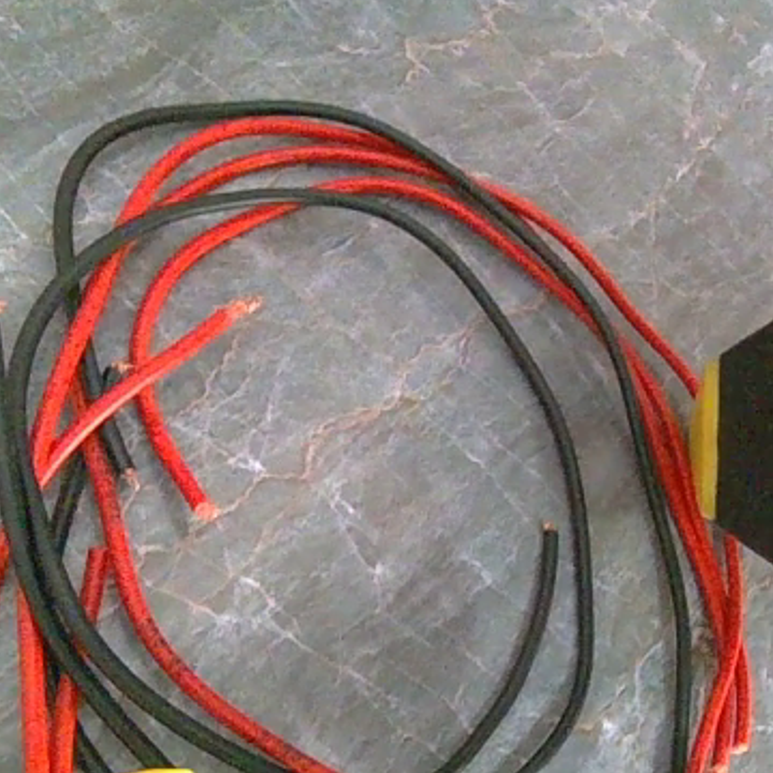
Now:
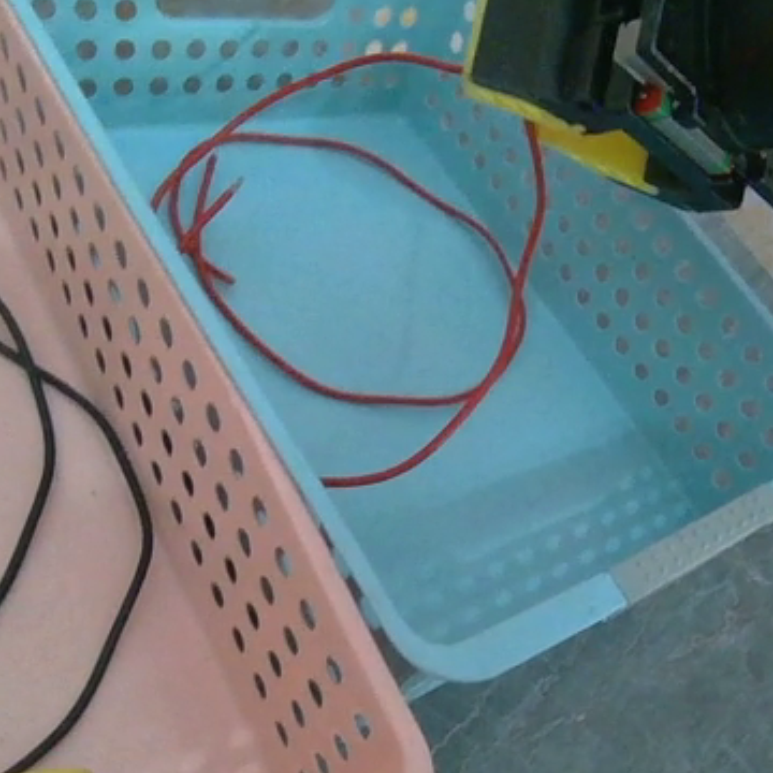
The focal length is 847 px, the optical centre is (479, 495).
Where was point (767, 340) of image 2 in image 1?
out of view
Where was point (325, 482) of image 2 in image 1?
out of view
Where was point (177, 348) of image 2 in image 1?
out of view
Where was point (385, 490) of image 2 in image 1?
out of view
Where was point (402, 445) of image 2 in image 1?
out of view
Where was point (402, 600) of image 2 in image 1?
out of view
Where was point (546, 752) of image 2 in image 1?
out of view
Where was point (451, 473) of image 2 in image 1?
out of view
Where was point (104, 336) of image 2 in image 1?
out of view
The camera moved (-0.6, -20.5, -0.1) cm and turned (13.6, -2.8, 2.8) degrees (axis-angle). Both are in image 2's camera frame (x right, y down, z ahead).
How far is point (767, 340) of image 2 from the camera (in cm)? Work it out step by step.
Same point in image 1: out of view, so can't triangulate
Depth ≈ 32.3 cm
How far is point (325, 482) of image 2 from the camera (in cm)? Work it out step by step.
Same point in image 1: out of view, so can't triangulate
Depth ≈ 30.1 cm
